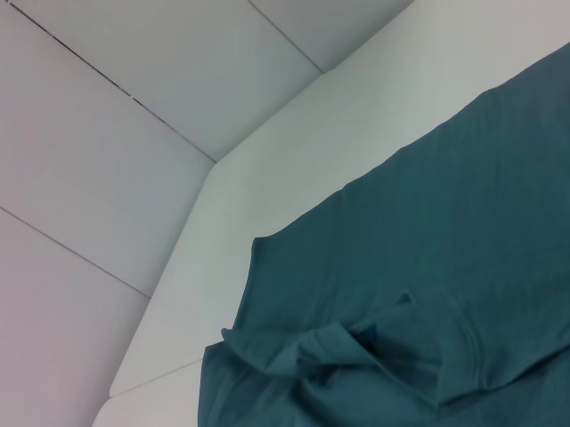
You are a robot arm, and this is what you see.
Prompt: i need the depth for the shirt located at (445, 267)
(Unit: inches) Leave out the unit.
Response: 17.6

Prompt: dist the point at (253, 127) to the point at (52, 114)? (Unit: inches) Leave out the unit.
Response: 15.3

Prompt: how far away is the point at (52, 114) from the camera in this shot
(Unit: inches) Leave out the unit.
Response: 40.8

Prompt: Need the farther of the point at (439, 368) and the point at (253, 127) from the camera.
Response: point at (253, 127)

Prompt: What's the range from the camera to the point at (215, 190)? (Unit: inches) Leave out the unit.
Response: 44.7

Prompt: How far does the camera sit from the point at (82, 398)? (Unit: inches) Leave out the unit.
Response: 36.7

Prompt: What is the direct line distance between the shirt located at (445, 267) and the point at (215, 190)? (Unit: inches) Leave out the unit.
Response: 29.6

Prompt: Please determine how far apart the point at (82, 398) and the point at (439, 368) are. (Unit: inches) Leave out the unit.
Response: 29.2

